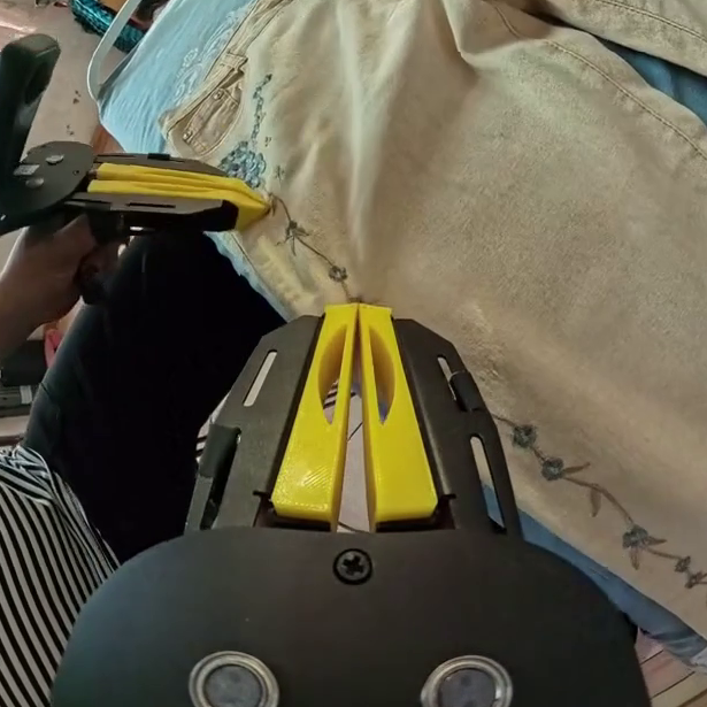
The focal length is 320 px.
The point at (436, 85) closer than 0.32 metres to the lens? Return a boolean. True
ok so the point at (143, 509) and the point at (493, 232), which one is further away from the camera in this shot The point at (143, 509)
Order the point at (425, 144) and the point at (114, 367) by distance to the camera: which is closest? The point at (425, 144)
